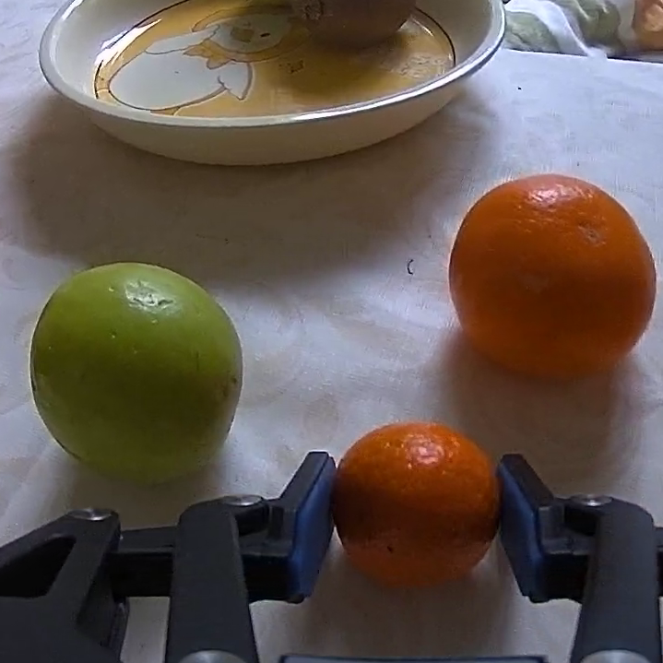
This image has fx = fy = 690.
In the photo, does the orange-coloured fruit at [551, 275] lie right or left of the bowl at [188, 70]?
Right.

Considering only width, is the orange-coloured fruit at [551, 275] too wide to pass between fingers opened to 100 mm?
No.

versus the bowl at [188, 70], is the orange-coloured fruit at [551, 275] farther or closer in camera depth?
Closer.

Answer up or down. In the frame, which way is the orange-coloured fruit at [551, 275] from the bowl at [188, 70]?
Down.

